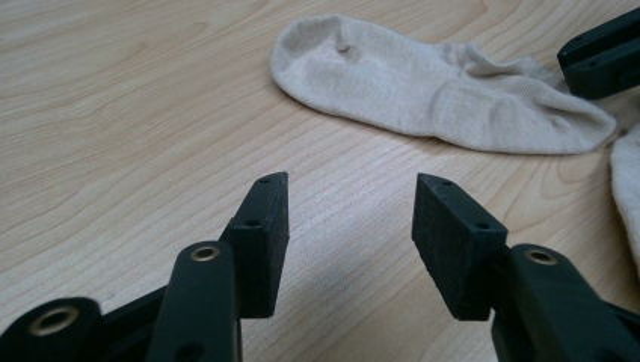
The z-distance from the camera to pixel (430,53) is 21 centimeters.
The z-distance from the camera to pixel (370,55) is 21 centimeters.
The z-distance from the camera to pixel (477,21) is 23 centimeters.
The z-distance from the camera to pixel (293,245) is 14 centimeters.
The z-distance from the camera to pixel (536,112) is 18 centimeters.
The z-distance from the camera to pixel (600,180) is 16 centimeters.
